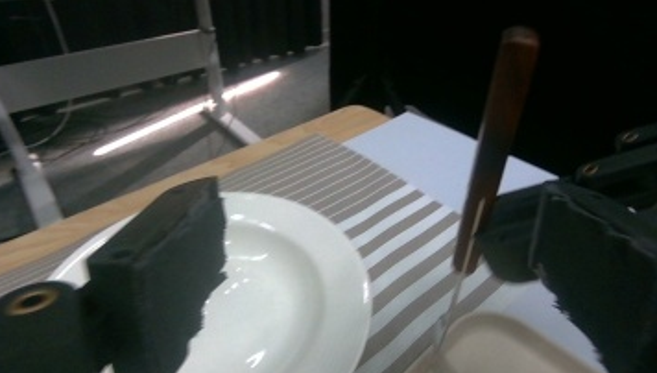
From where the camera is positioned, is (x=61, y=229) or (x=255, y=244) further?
(x=61, y=229)

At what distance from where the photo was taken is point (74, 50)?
64.87 inches

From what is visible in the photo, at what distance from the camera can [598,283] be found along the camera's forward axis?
0.077m

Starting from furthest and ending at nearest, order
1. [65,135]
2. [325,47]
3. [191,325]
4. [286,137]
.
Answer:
[325,47], [65,135], [286,137], [191,325]

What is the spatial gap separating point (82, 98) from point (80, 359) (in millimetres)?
2255

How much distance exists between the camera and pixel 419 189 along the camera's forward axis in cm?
40.6

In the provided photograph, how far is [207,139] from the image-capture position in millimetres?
1716

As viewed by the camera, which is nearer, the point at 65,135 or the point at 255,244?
the point at 255,244

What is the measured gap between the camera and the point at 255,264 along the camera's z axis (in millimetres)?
312

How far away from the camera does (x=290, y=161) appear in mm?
453

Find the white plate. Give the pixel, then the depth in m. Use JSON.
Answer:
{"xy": [310, 290], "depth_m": 0.283}

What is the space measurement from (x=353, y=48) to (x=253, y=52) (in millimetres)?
1093

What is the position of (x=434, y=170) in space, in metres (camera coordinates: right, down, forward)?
(0.116, -0.017, 0.433)

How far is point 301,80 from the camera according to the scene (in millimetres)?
2233

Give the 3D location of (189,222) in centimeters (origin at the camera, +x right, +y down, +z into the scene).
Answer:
(-2.7, 0.7, 8.0)

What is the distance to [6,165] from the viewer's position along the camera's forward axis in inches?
60.98

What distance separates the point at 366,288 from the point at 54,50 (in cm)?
178.5

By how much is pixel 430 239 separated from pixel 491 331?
9.7 centimetres
